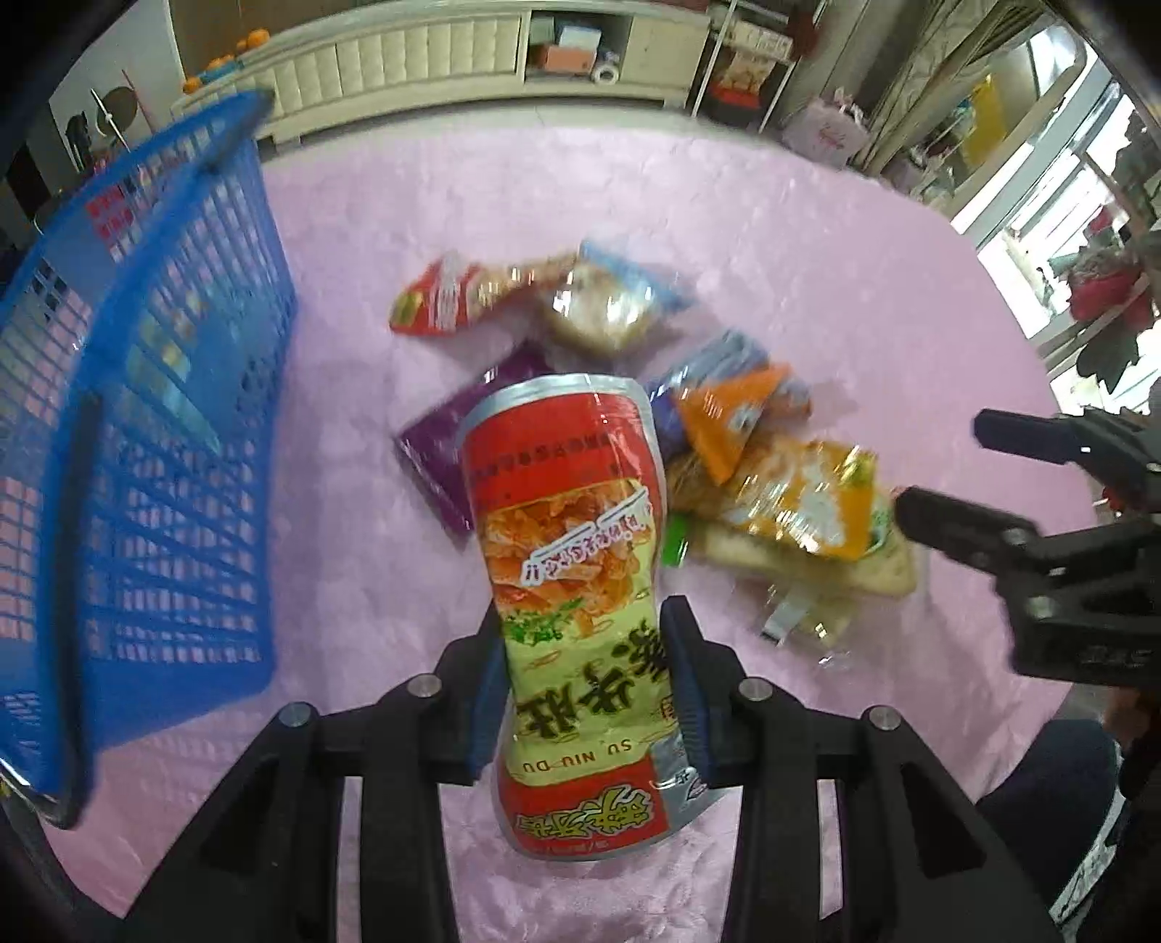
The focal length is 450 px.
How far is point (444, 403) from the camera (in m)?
0.169
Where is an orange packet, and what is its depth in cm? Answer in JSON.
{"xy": [719, 414], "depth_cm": 14.7}
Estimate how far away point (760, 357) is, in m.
0.189
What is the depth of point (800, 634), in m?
0.164
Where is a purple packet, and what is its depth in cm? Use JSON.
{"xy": [425, 443], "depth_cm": 16.3}
